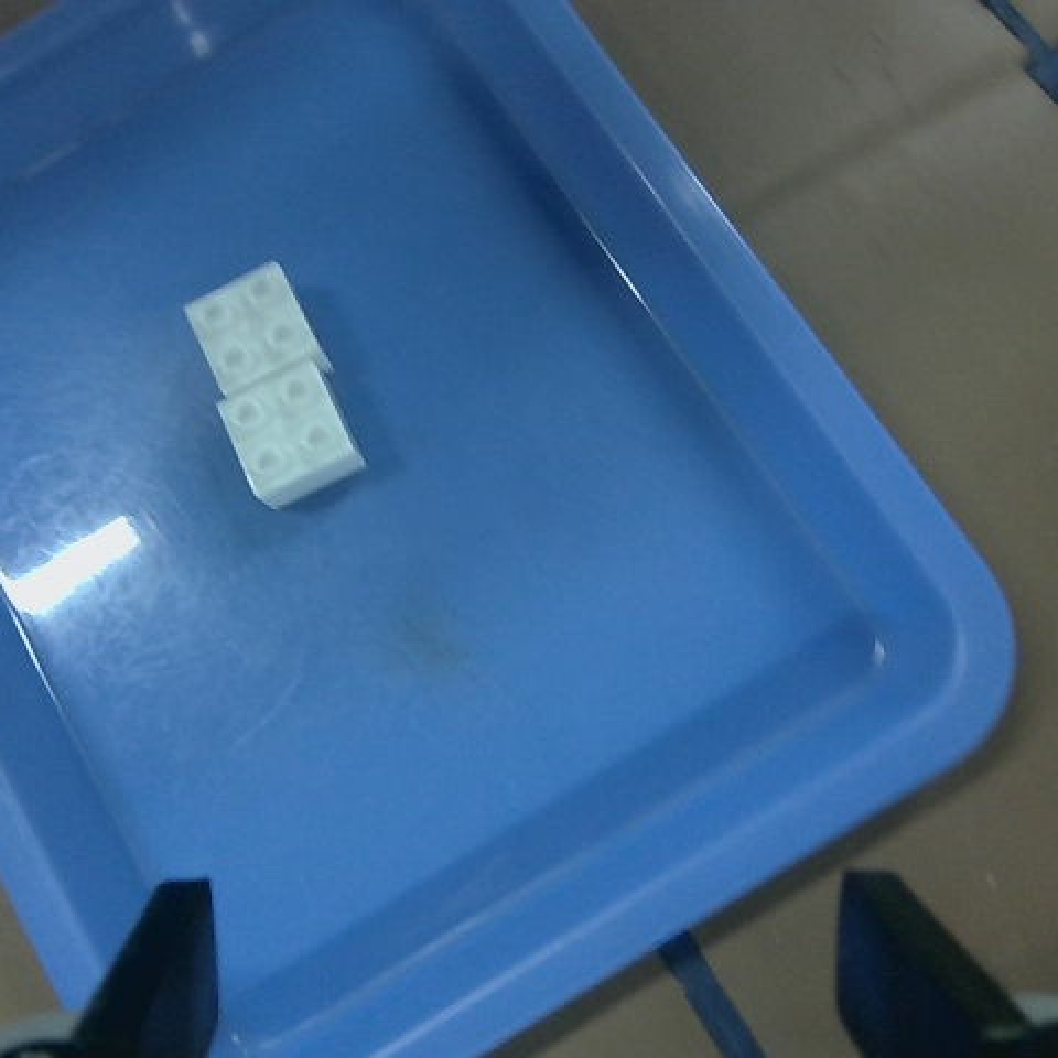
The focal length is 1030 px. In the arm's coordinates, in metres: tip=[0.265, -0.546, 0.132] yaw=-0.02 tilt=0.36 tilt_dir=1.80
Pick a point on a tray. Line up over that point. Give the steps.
Tray: pixel (481, 715)
Going straight down, the gripper lands at: (535, 844)
Gap right in the picture ≈ -0.014 m
Gap up in the picture ≈ 0.037 m
Picture right, in the arm's axes = (cos(yaw), sin(yaw)) = (cos(-0.02), sin(-0.02)) = (1.000, -0.020)
Picture up, in the arm's axes = (-sin(yaw), cos(yaw)) = (0.020, 1.000)
Move = gap right × picture right + gap up × picture up = -0.014 × (1.000, -0.020) + 0.037 × (0.020, 1.000) = (-0.013, 0.037) m
Target = tip + move = (0.265, -0.546) + (-0.013, 0.037) = (0.252, -0.509) m
Length of the move = √((-0.013)² + 0.037²) = 0.039 m
Lined up to begin with (within 0.02 m)? 0.039 ≥ 0.02, so no
